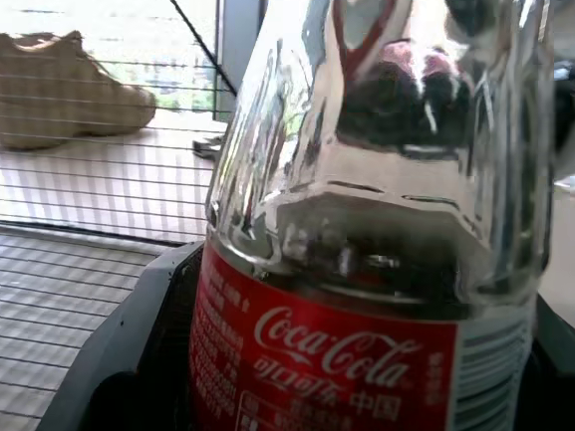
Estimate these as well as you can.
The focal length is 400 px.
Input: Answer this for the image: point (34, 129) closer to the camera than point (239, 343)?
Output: No
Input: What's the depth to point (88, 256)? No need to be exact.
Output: About 244mm from the camera.
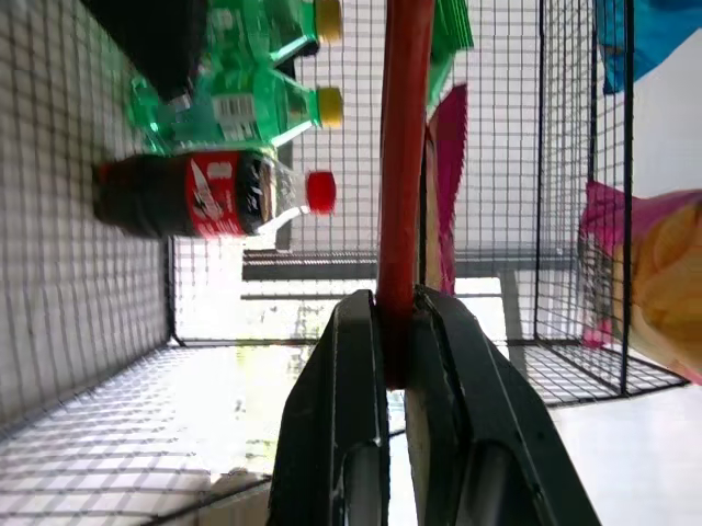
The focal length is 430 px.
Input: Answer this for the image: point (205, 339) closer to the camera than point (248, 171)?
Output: No
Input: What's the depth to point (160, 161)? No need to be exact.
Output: About 289mm from the camera.
